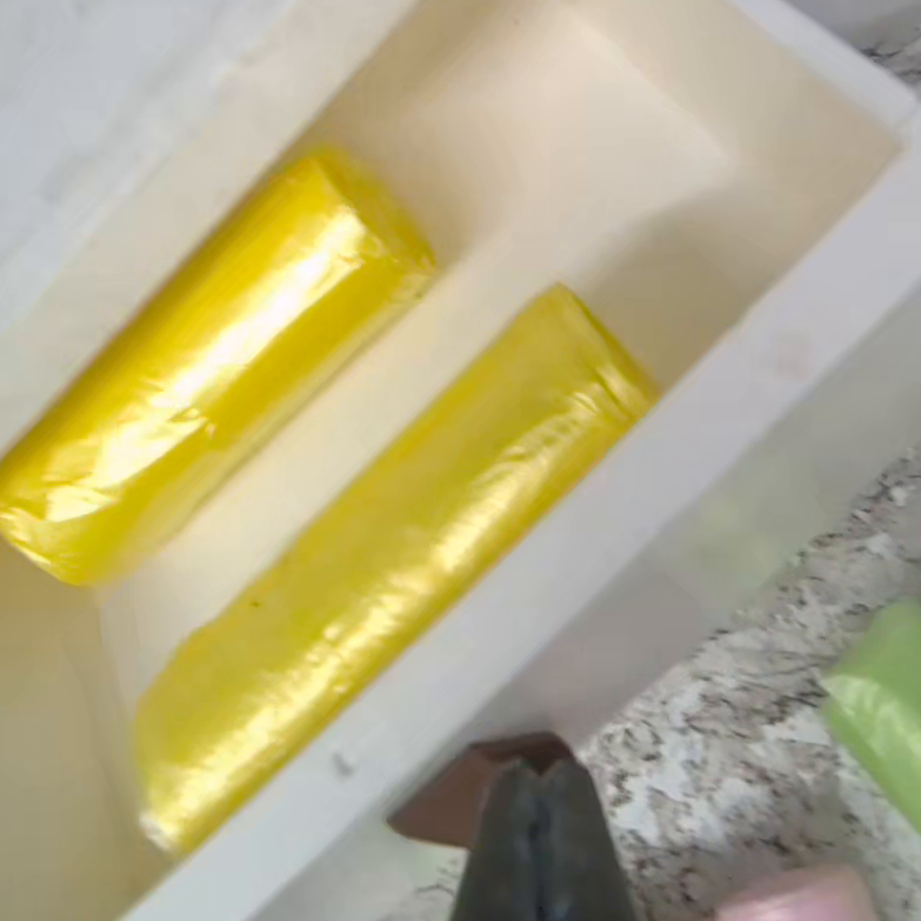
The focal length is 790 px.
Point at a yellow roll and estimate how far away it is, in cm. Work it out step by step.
Pixel: (547, 399)
Opposite edges: (141, 797), (611, 336)
Span in the image = sqrt((611 - 141)^2 + (797 - 336)^2) = 658 px
Physical span: about 12.6 cm
Distance = focal length * physical span / span in the image = 790 * 12.6 / 658 = 15.1 cm
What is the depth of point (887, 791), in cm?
24.3
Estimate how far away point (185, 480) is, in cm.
19.1
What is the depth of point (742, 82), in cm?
15.1
